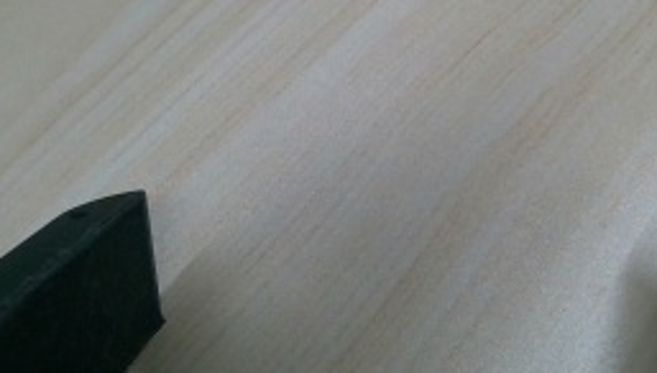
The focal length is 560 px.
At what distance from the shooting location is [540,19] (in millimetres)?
122

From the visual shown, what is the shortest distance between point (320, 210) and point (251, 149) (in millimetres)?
20

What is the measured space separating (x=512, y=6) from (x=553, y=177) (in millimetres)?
45

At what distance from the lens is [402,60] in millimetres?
120

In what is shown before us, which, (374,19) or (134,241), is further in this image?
(374,19)

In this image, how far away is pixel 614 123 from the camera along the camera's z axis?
10.9 centimetres

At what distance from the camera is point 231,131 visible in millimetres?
115

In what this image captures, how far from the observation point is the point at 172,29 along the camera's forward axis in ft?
0.418

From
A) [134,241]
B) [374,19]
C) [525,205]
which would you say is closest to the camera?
[134,241]

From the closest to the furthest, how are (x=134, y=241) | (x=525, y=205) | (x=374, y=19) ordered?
(x=134, y=241) → (x=525, y=205) → (x=374, y=19)

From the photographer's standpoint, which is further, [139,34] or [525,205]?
[139,34]

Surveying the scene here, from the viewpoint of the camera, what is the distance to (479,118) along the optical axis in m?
0.112

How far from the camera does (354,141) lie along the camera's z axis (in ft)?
0.366

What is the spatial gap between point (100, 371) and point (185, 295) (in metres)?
0.027

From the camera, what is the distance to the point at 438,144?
4.32 inches

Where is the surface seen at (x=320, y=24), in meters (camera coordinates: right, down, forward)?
(-0.002, -0.037, 0.126)

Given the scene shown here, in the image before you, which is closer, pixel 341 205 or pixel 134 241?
pixel 134 241

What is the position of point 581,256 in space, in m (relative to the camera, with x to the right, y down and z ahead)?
(0.046, 0.013, 0.097)

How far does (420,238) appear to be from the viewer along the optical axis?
0.333 feet

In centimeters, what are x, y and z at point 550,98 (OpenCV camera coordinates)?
(4.7, -1.9, 11.3)

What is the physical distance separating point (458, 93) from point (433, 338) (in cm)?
5.1

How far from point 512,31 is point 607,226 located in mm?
49
